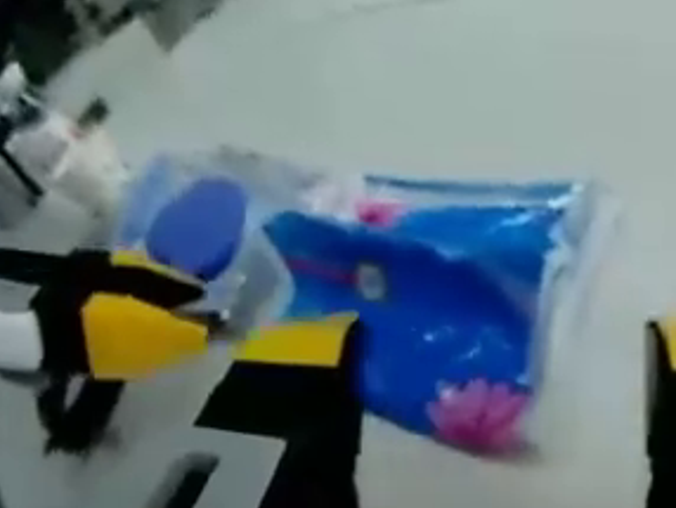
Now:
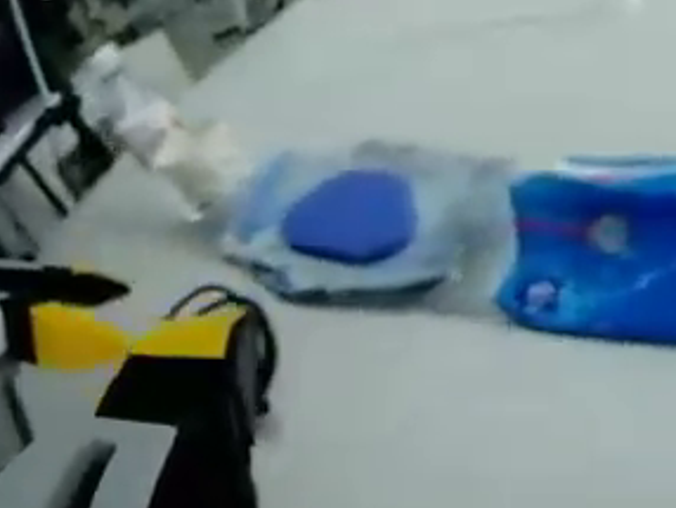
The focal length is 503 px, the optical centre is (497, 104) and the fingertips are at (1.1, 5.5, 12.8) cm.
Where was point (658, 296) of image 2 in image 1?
[410, 371]
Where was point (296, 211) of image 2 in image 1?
[158, 222]
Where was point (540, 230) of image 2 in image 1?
[308, 272]
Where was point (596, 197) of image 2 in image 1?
[348, 243]
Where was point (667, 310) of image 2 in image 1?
[417, 391]
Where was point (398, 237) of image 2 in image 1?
[218, 256]
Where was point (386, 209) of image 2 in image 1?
[221, 222]
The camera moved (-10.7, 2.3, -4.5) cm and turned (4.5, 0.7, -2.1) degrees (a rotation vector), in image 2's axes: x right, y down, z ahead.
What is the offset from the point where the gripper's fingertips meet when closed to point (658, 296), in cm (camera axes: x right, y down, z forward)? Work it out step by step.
In image 1: (410, 371)
Lens distortion: too large to triangulate
Depth by eye ≈ 19.6 cm
Right of the camera ≈ 6.9 cm
Down from the camera ≈ 8.2 cm
Offset = (right, down, depth) - fingertips = (6.9, 8.2, 19.6) - (1.1, 5.5, 12.8) = (5.8, 2.7, 6.8) cm
Between the fingers? no
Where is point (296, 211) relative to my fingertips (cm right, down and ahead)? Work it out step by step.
In image 1: (158, 222)
Lens distortion: too large to triangulate
Depth by eye ≈ 33.1 cm
Right of the camera ≈ -14.3 cm
Down from the camera ≈ 7.6 cm
Offset = (right, down, depth) - fingertips = (-14.3, 7.6, 33.1) - (1.1, 5.5, 12.8) = (-15.4, 2.1, 20.3) cm
Between the fingers? no
